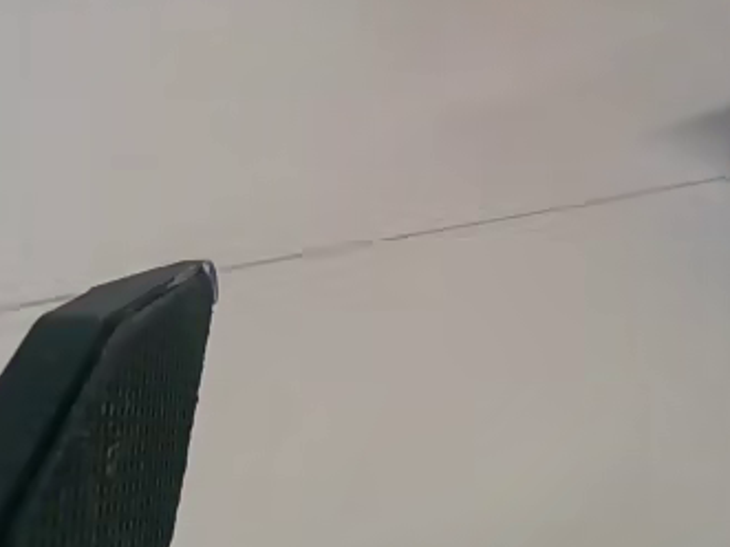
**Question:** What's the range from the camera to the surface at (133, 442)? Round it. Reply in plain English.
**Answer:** It's roughly 8 centimetres from the lens.

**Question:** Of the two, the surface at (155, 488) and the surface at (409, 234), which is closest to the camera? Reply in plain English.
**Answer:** I'd say the surface at (155, 488).

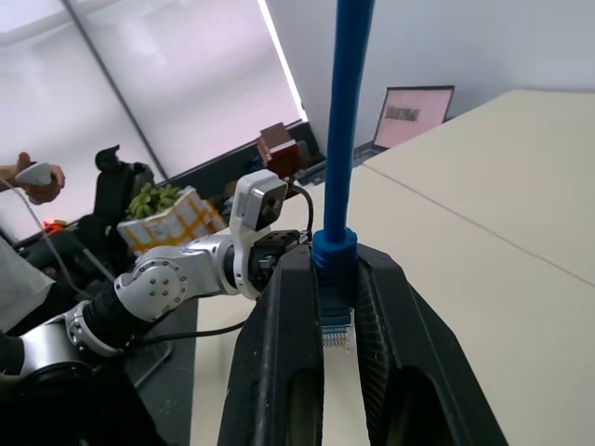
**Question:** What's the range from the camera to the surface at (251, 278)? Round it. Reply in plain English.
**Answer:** It's roughly 34 centimetres from the lens.

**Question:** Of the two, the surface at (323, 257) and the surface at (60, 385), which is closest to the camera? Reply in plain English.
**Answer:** I'd say the surface at (323, 257).

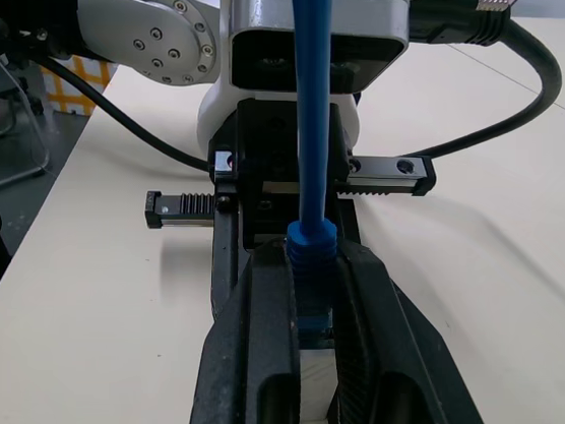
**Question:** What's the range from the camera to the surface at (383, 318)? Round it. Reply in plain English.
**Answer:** It's roughly 7 centimetres from the lens.

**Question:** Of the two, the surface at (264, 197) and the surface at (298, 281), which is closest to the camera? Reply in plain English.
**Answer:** I'd say the surface at (298, 281).

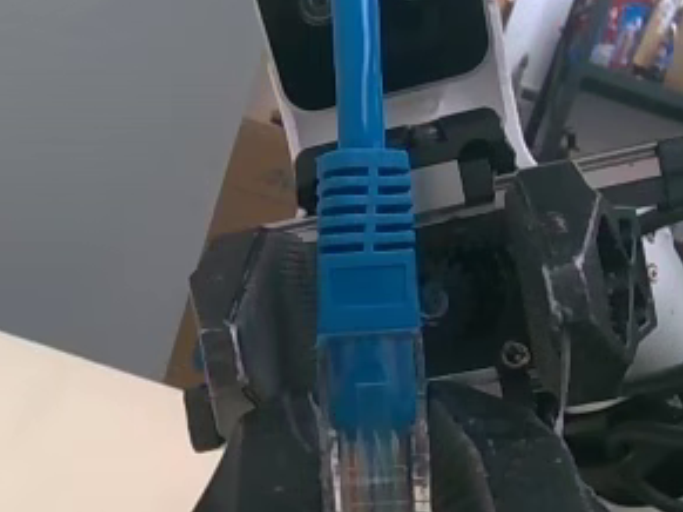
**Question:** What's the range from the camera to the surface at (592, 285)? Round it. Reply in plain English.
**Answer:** It's roughly 12 centimetres from the lens.

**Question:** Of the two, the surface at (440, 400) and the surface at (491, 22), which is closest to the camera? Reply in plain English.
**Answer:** I'd say the surface at (440, 400).

